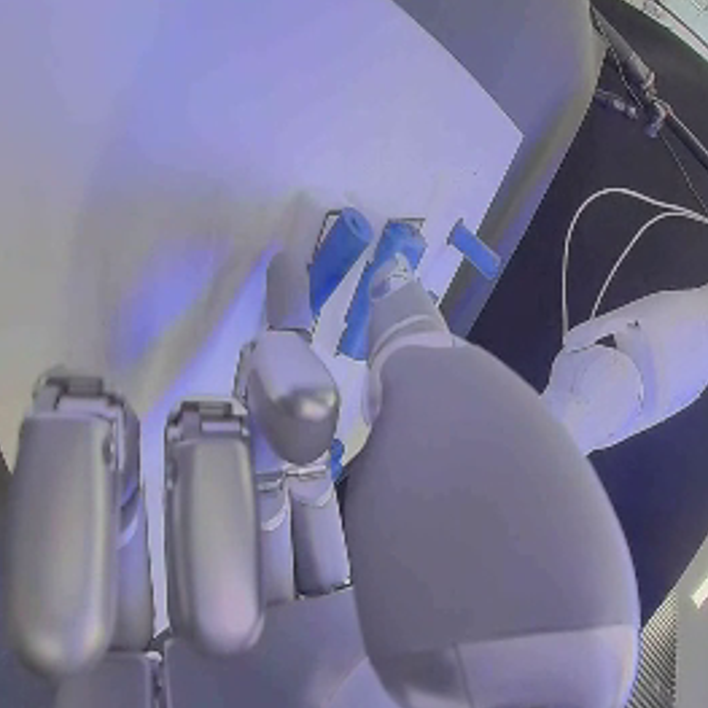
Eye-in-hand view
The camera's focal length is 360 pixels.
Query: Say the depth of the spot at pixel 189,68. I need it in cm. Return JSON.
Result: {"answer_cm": 7.4}
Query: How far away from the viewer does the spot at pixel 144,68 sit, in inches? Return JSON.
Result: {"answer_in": 2.6}
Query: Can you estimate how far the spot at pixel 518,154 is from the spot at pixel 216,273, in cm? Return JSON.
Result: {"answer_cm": 32.3}
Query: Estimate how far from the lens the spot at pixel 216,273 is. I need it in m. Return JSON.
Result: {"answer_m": 0.118}
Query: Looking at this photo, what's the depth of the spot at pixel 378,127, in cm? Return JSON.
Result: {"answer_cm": 14.4}
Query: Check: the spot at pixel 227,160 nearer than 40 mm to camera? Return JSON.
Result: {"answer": false}
